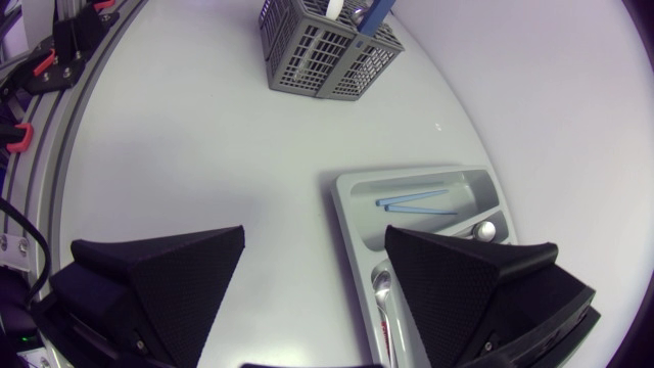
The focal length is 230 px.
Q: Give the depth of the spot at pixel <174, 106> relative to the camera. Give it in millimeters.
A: 213 millimeters
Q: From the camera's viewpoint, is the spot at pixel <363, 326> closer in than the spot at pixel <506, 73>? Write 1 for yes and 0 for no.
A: 1
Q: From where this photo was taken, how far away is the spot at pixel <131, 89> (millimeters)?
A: 194 millimeters
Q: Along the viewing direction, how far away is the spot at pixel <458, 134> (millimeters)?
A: 502 millimeters
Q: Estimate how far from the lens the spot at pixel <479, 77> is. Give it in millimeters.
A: 565 millimeters
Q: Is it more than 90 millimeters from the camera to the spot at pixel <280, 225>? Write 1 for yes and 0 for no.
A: 1
